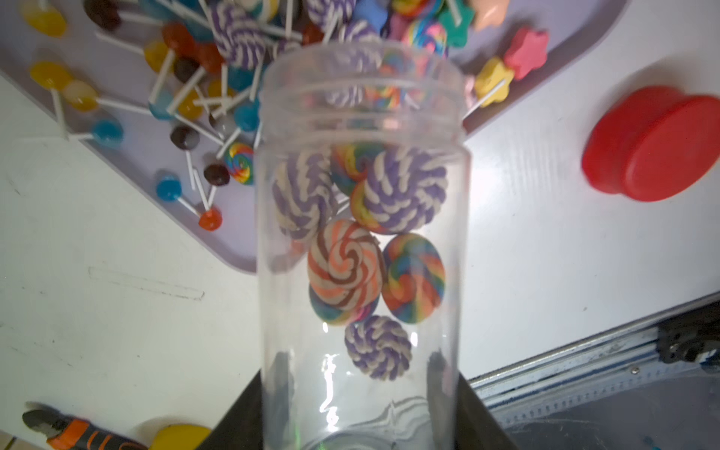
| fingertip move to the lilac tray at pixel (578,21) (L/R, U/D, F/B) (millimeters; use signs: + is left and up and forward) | -129, +121, +120 |
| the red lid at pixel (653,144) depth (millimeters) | 160 |
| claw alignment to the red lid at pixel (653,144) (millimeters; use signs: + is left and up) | -188, +58 |
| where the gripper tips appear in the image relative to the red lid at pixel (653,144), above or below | below |
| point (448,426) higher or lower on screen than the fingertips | lower |
